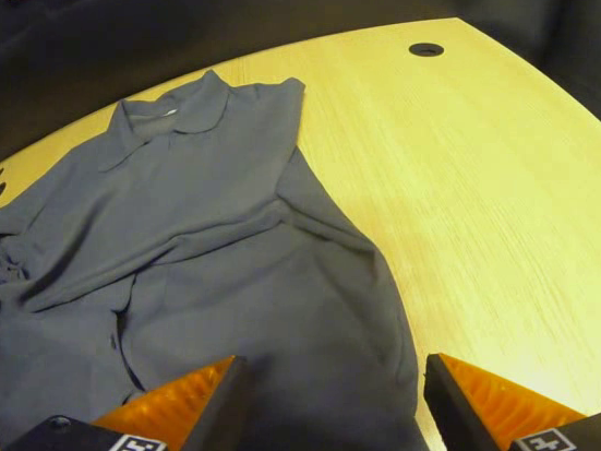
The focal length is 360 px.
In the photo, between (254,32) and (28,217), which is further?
(254,32)

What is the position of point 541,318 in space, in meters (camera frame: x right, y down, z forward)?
(0.180, 0.082, 0.210)

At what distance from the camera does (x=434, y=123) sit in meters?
0.355

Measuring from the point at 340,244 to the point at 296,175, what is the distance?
101 mm

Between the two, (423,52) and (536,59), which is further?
(536,59)

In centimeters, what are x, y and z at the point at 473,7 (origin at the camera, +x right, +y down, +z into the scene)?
(31.9, -46.9, 47.5)

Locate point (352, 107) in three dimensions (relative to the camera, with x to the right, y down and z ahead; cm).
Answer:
(6.3, -16.4, 40.3)

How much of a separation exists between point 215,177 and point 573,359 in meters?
0.382

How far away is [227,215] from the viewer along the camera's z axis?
30.6 cm

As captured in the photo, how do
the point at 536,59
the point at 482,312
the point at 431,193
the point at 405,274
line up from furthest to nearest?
the point at 536,59 → the point at 431,193 → the point at 405,274 → the point at 482,312

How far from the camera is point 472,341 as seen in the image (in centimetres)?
21.7

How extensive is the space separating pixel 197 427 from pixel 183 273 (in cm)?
22.7

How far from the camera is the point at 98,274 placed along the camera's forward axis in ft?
1.017

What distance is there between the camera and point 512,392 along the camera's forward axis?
9.5 cm

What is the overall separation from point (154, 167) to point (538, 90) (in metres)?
0.520

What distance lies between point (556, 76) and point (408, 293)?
65.6cm

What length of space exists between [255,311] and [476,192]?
225 millimetres

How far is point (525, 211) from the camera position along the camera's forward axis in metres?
0.265

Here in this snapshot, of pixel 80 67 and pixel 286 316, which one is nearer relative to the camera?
pixel 286 316

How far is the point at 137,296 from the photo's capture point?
30.0 cm

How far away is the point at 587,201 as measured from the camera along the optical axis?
0.823 feet

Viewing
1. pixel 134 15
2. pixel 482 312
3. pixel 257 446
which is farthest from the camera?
pixel 134 15

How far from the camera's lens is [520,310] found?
8.61 inches
